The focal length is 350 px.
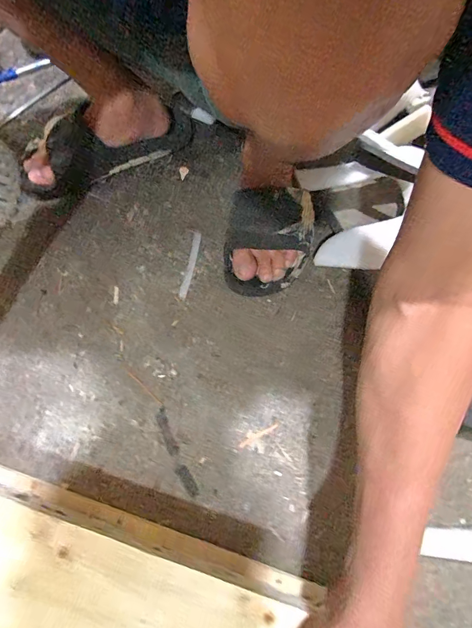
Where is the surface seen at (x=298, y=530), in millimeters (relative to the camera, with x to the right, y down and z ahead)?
(65, 226, 364)

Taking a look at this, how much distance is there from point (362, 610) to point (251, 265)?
1.159ft

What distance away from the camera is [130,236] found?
1.678ft

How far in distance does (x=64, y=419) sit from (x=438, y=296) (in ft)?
1.323

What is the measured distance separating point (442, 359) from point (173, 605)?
292 millimetres

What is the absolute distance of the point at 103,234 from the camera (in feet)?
1.680

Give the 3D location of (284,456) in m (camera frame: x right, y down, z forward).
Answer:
(0.054, 0.160, 0.390)

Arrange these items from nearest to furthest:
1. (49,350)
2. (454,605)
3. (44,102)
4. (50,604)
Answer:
(50,604), (454,605), (49,350), (44,102)

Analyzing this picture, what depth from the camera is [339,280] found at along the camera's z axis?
474 millimetres

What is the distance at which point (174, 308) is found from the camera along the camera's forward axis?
1.517 ft

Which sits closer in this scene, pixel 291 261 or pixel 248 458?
pixel 248 458

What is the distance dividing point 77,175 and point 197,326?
307 mm

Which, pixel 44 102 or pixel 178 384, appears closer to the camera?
pixel 178 384

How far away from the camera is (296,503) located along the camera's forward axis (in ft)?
1.224

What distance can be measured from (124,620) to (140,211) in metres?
0.478

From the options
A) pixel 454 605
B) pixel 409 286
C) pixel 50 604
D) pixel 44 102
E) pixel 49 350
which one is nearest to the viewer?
pixel 409 286

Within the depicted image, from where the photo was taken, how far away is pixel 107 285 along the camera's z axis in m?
0.480

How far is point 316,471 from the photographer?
385 mm

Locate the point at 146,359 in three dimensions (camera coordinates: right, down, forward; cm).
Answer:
(-11.3, 5.6, 43.7)

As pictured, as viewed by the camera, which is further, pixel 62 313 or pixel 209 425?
pixel 62 313

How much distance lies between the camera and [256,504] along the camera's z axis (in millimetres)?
374

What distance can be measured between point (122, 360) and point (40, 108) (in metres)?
0.515

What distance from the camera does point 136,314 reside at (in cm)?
45.9
